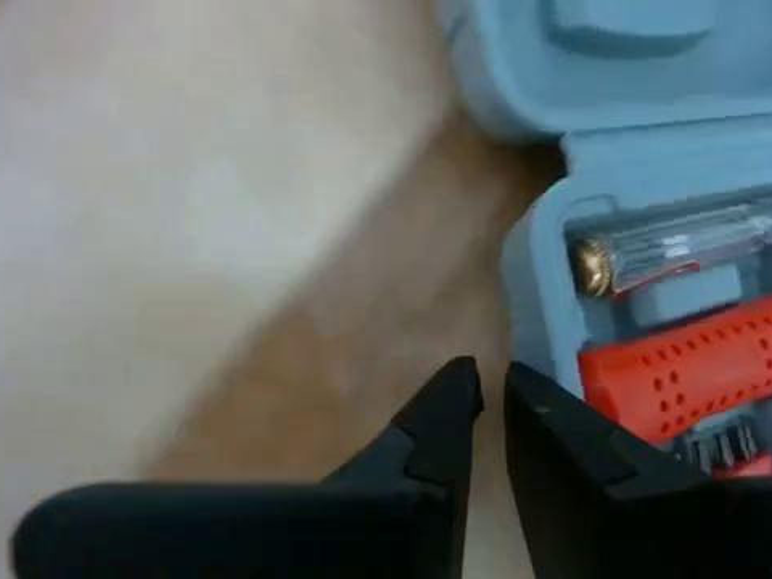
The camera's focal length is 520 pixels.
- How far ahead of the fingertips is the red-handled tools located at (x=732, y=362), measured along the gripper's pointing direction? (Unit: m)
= 0.006
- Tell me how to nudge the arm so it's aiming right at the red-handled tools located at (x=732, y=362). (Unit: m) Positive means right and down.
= (0.053, -0.002)
